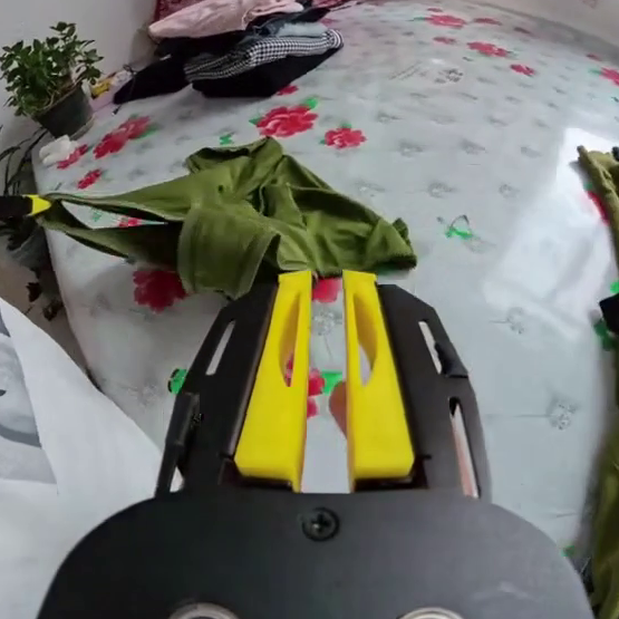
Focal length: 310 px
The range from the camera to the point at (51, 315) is 156.3 centimetres.
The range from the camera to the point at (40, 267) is 128.9 centimetres.
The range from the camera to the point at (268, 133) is 60.9 centimetres.
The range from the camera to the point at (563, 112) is 51.8 centimetres.
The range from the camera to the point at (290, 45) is 63.3 centimetres.
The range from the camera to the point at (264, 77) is 65.6 centimetres.
